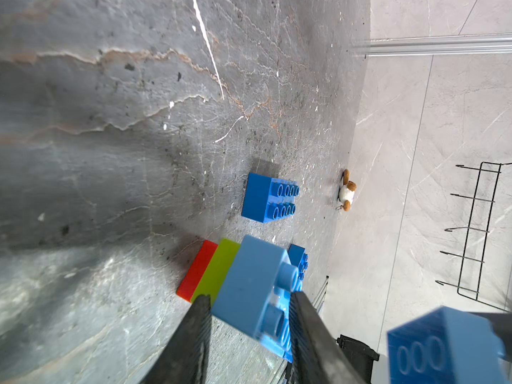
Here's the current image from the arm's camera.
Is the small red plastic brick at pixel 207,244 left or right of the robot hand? left
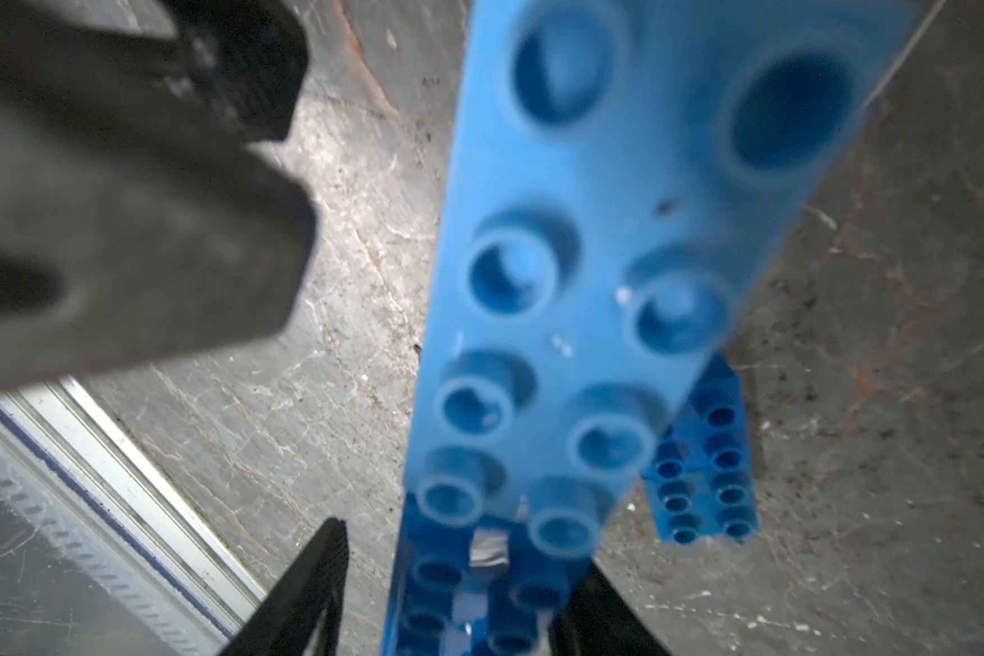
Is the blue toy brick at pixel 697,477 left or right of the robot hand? right
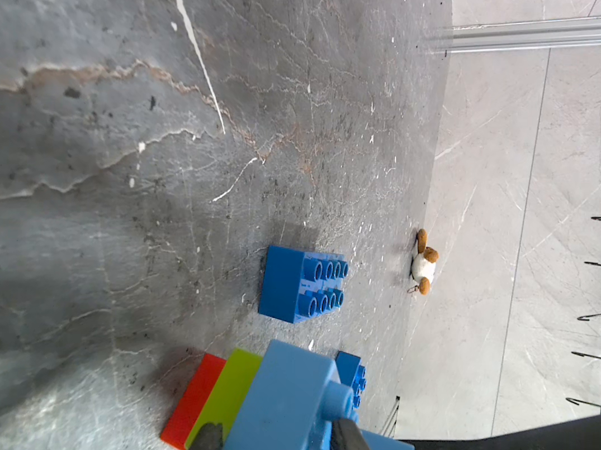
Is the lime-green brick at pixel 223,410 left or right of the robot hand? left
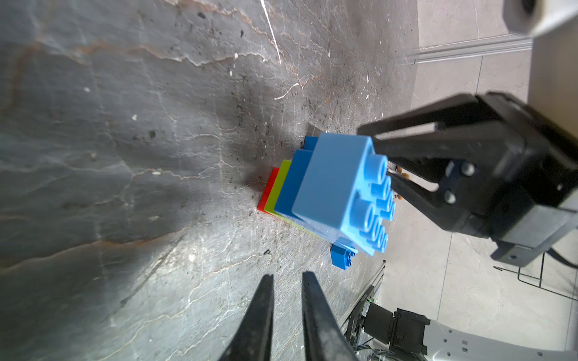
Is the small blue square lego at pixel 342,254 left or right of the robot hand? right
